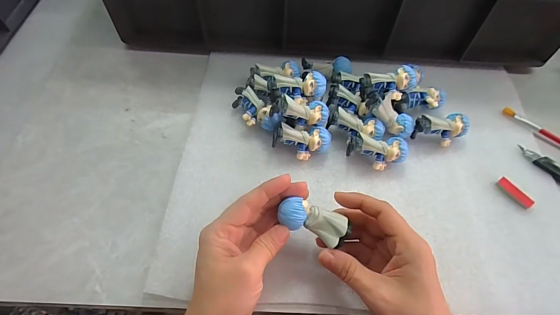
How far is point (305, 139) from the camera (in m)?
0.325
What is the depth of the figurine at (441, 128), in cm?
35.4
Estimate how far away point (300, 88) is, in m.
0.331
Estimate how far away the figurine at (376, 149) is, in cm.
33.7
